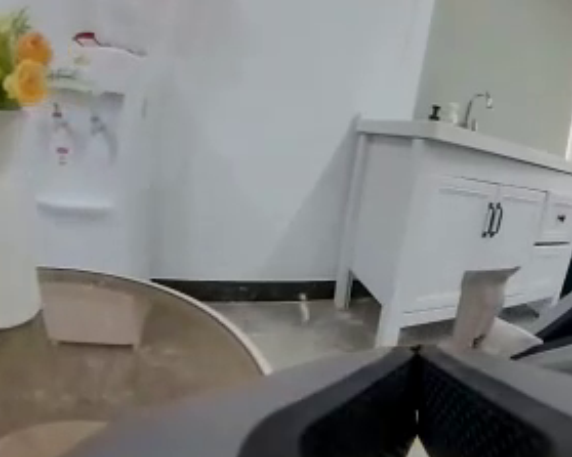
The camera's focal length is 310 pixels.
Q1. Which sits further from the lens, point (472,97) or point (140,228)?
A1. Point (472,97).

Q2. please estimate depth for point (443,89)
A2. 1284 mm.

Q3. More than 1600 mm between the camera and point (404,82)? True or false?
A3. False.

